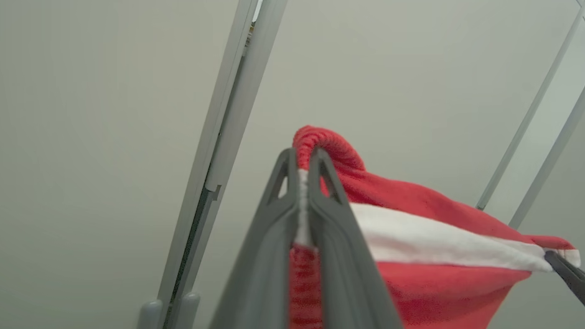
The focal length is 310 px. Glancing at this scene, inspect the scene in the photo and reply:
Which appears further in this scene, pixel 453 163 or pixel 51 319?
pixel 453 163

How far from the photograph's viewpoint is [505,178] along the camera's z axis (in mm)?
978

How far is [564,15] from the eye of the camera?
805mm

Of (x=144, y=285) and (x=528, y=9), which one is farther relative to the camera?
(x=528, y=9)

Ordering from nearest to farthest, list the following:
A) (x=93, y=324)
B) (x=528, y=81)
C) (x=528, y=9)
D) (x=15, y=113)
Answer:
(x=15, y=113) → (x=93, y=324) → (x=528, y=9) → (x=528, y=81)

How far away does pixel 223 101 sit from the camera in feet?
1.643

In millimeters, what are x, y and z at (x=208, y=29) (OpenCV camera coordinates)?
(-125, -200, 439)

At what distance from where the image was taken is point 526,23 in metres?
0.744

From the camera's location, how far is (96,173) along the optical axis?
0.459m

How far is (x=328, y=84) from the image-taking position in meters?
0.570

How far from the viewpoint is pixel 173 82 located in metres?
0.451

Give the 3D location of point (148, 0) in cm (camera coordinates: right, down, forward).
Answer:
(-19.1, -21.7, 39.2)

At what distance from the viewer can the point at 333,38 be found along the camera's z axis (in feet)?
1.750

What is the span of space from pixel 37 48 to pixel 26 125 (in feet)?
0.328

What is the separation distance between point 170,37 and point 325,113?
30.5cm

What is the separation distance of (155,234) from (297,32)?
0.427 meters

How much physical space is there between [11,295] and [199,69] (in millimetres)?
448
